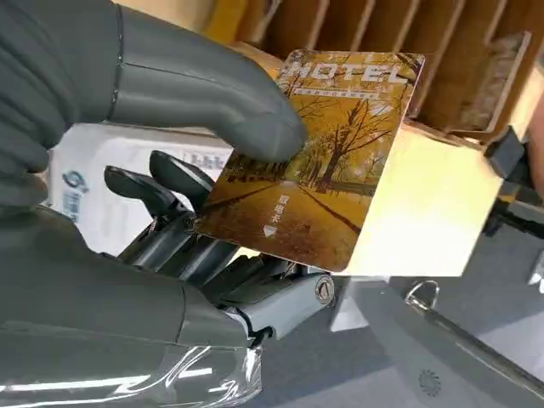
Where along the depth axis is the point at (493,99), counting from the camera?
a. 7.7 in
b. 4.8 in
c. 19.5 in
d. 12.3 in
a
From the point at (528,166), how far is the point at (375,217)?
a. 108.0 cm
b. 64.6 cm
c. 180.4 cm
b
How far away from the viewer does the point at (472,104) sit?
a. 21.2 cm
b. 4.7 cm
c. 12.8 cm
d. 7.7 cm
a
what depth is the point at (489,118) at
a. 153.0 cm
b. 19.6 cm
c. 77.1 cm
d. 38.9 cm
b
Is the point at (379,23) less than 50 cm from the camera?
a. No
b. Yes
b
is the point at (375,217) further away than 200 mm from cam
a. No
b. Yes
b
